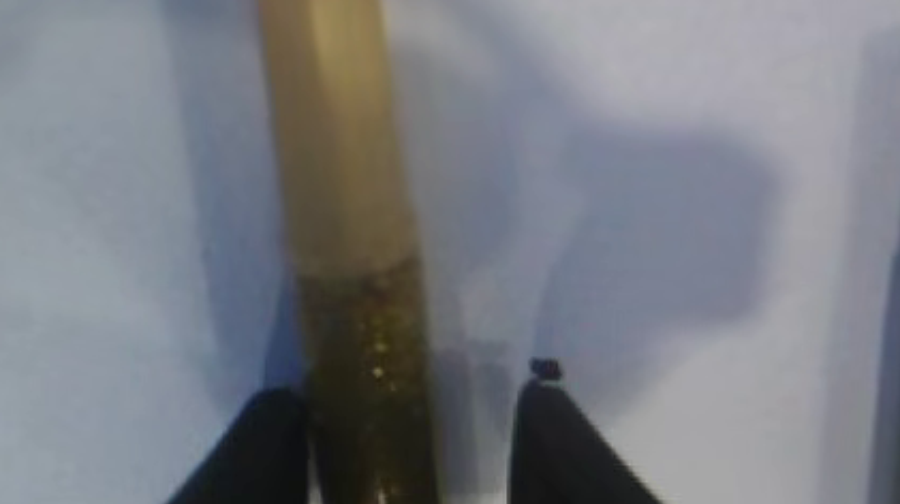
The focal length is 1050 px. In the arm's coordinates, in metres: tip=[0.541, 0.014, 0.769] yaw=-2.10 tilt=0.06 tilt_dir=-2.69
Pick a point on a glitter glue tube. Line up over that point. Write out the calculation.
Glitter glue tube: at (340, 171)
Where the gripper would land: (412, 461)
Gap right in the image ~ -0.009 m
Gap up in the image ~ 0.037 m
Image right, in the arm's axes = (cos(yaw), sin(yaw)) = (cos(-2.10), sin(-2.10)) = (-0.505, -0.863)
Image up, in the arm's axes = (-sin(yaw), cos(yaw)) = (0.863, -0.505)
Move = gap right * image right + gap up * image up = -0.009 * (-0.505, -0.863) + 0.037 * (0.863, -0.505) = (0.036, -0.011) m
New position = tip + move = (0.541, 0.014) + (0.036, -0.011) = (0.577, 0.003) m
Length of the move = sqrt(0.036**2 + (-0.011)**2) = 0.038 m
Lined up before moving (within 0.02 m)? 0.038 >= 0.02, so no
